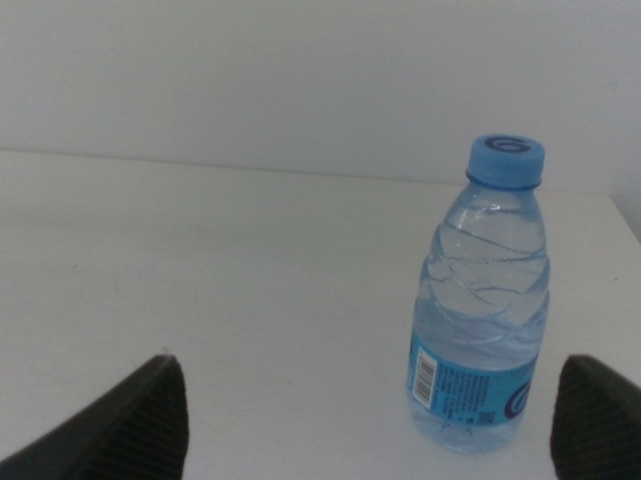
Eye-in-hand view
**More than 90 mm wide: is that true of the bottle at column 482, row 298?
A: Yes
B: No**
B

**Tell me the distance from the camera to the bottle at column 482, row 298.
A: 266 mm
B: 441 mm**
A

